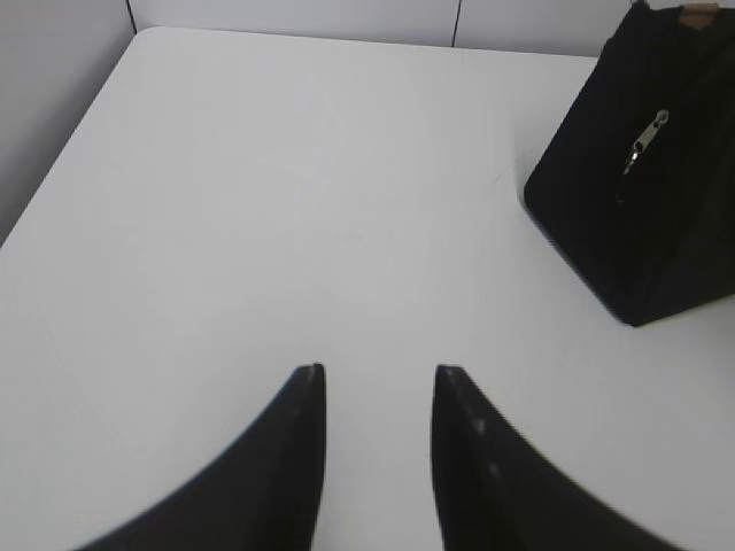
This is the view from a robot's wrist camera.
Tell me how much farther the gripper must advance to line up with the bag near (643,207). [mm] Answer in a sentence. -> Moving straight along its axis, the tool tip reaches the level of the bag near (643,207) after 257 mm.
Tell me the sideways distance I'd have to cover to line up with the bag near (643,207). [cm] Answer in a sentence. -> To line the gripper up with the bag near (643,207), it needs to move 17 cm to the right.
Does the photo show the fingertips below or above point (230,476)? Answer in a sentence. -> In the photo, the fingertips are above point (230,476).
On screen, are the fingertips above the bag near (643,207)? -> No.
